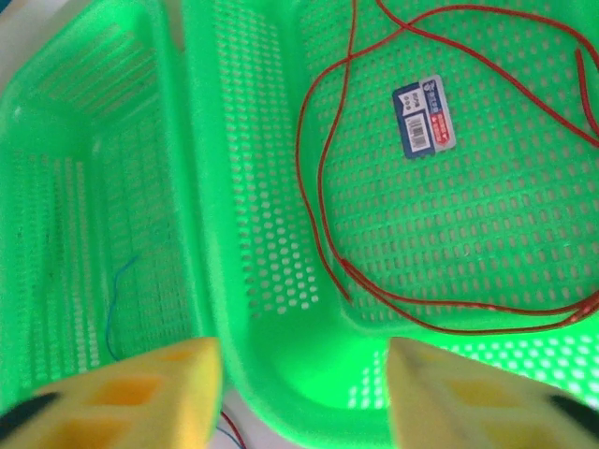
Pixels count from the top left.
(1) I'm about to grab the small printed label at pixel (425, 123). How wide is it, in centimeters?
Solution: 3.5
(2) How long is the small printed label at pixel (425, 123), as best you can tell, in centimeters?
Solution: 5.4
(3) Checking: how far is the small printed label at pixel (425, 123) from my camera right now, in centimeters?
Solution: 25.7
